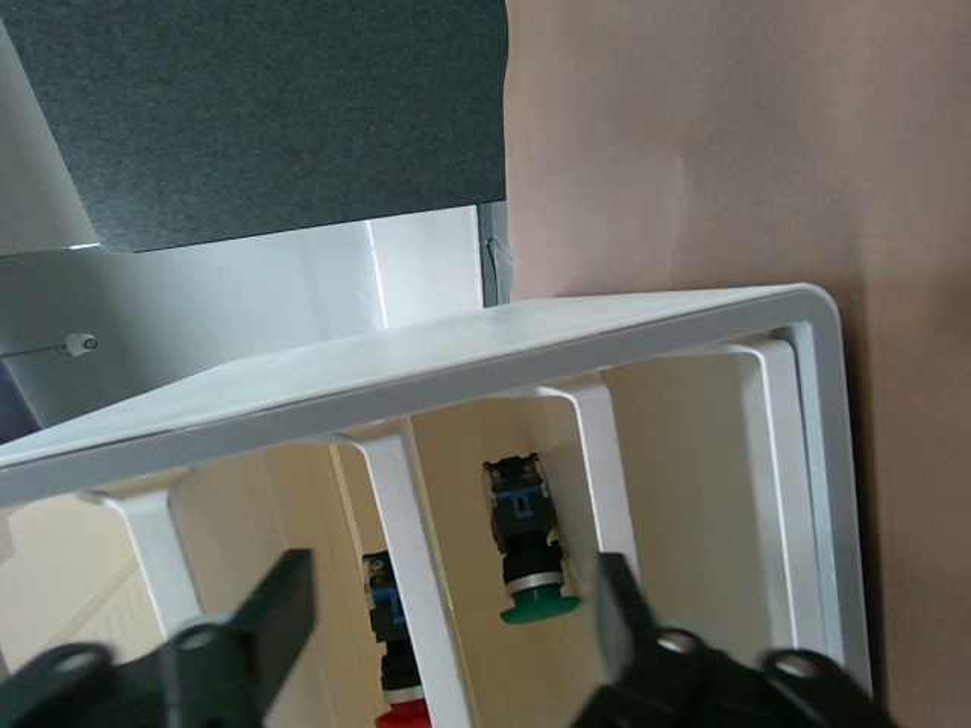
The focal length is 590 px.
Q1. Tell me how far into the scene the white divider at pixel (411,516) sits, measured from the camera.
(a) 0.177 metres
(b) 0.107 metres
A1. a

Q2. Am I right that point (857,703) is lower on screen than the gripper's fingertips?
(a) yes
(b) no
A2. a

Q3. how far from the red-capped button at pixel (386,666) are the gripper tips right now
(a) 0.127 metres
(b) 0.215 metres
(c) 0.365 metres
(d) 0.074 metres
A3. a

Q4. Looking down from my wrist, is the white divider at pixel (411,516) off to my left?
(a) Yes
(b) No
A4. a

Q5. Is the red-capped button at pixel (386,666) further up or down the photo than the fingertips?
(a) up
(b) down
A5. b

